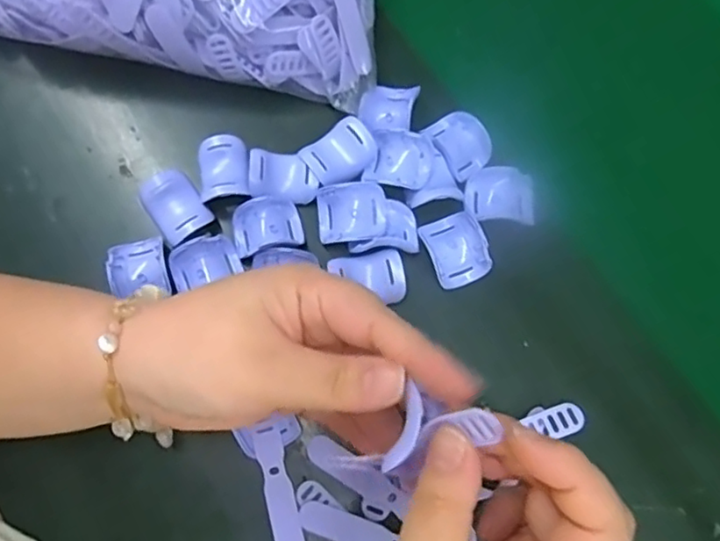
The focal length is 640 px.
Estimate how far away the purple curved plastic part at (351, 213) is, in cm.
34.4
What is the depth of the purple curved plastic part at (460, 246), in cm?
34.9
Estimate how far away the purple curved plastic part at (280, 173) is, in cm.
35.5
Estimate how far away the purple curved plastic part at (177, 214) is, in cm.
35.6
